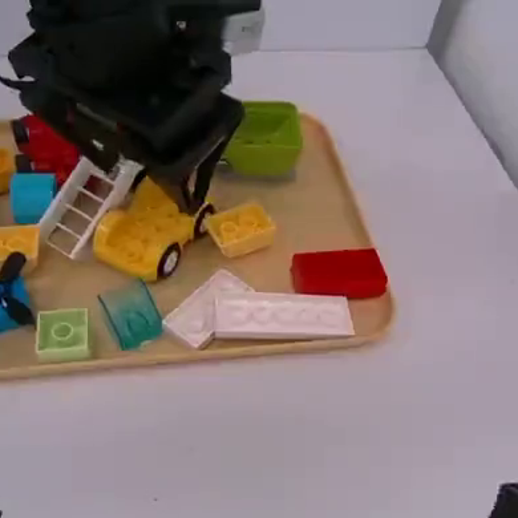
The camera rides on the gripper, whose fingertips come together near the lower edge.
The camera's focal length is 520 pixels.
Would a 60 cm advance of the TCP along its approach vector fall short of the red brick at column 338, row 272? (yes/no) no
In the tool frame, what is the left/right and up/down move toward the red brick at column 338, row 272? right: 0.067 m and down: 0.059 m
